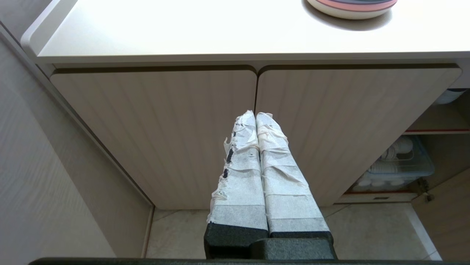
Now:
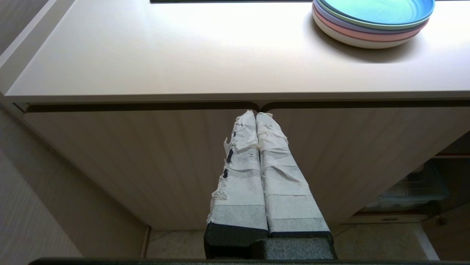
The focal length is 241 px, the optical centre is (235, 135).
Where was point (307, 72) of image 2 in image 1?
[298, 38]
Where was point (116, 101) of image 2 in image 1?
[133, 61]
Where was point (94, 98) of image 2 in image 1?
[114, 59]
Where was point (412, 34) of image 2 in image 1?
[390, 5]
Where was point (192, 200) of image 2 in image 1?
[195, 173]
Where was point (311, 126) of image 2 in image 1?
[302, 88]
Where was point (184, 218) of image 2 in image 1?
[187, 195]
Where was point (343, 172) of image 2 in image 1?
[334, 140]
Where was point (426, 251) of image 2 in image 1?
[416, 228]
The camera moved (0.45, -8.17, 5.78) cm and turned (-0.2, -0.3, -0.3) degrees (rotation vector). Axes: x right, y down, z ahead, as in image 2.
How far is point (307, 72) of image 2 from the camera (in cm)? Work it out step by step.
Match in image 1: (298, 38)
Lens distortion: small
Without the rotation = (298, 38) rotated by (0.2, 0.3, 0.3) degrees = (300, 37)
Disparity in y = 37 - 72 = -35 px
Pixels from centre = 37 - 135 = -98 px
Depth = (focal length × move down - pixels from centre × move ahead) / disparity = (241 × (-8.17) - (-98) × 5.78) / (-35) = (-1968.97 - (-566.44)) / (-35) = -1402.53 / (-35) = 40.1 cm
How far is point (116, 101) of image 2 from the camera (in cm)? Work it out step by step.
Match in image 1: (133, 61)
Lens distortion: small
Without the rotation = (133, 61) rotated by (0.2, 0.3, 0.3) degrees = (135, 60)
Disparity in y = 60 - 101 = -41 px
Pixels from centre = 60 - 135 = -75 px
Depth = (focal length × move down - pixels from centre × move ahead) / disparity = (241 × (-8.17) - (-75) × 5.78) / (-41) = (-1968.97 - (-433.5)) / (-41) = -1535.47 / (-41) = 37.5 cm
